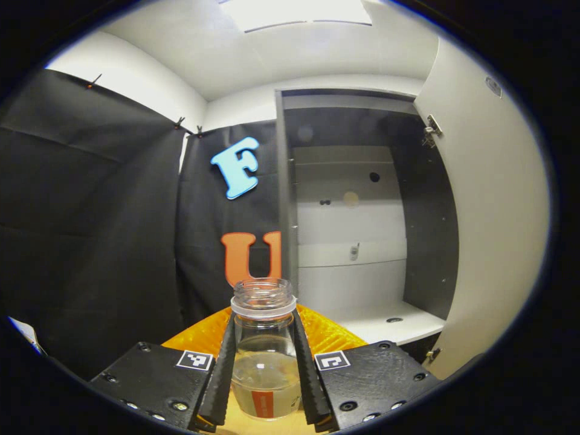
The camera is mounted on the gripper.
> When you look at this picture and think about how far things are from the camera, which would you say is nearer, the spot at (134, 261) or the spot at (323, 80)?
The spot at (134, 261).
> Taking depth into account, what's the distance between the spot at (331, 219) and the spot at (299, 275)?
20.4 cm.
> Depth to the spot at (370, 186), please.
55.6 cm.
